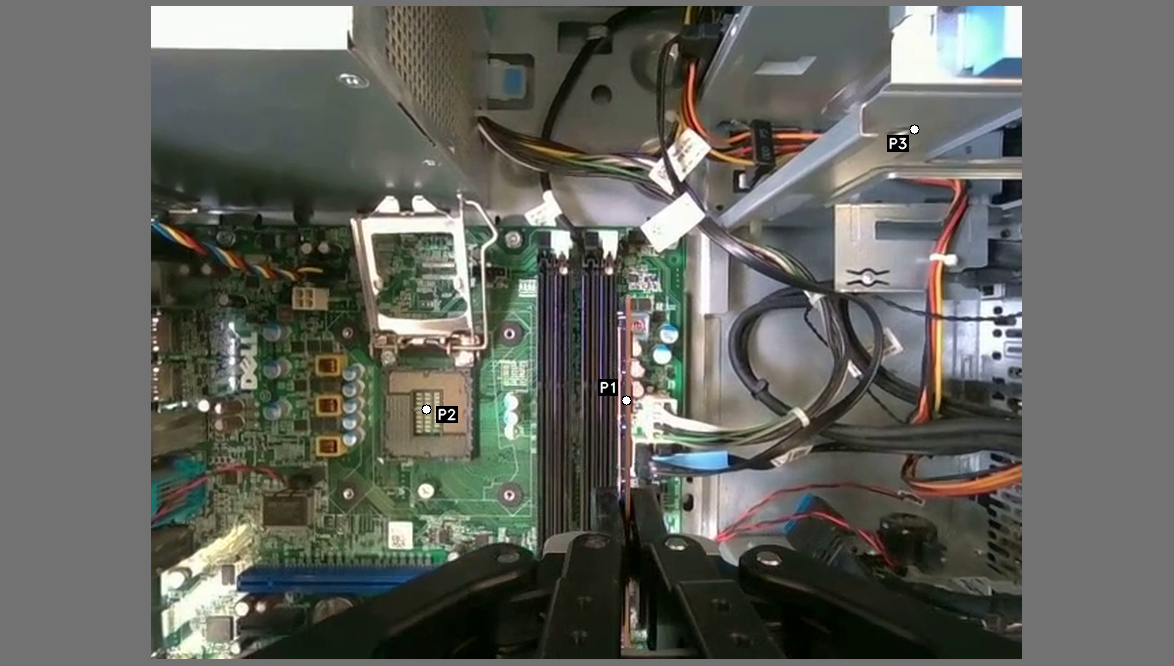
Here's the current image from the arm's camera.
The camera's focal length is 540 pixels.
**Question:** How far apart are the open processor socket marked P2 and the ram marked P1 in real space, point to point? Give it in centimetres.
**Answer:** 9.2 centimeters

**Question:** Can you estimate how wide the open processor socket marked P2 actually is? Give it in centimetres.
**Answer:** 3.9 centimeters

